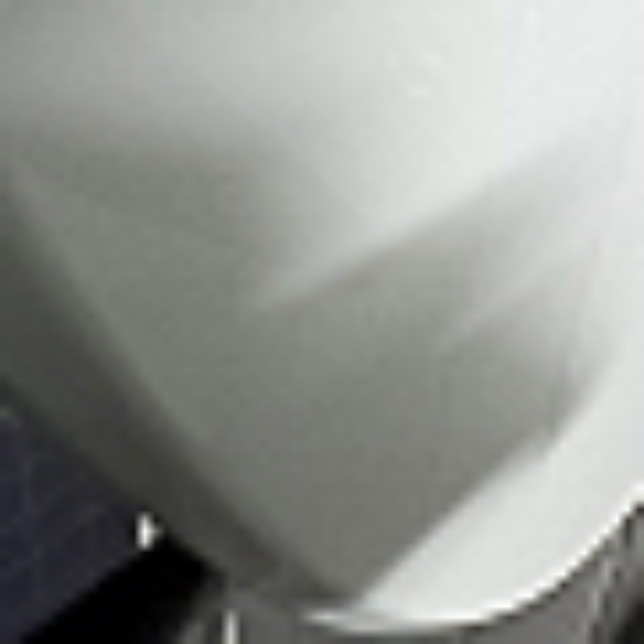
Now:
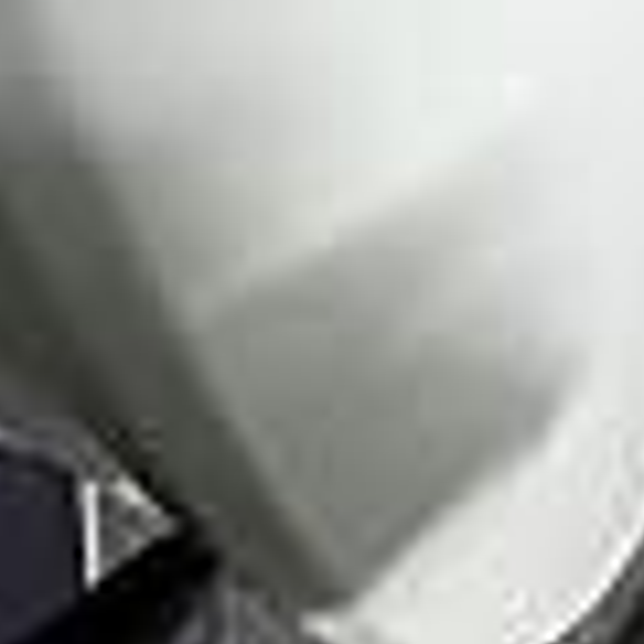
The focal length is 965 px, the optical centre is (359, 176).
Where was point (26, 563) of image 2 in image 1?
[79, 552]
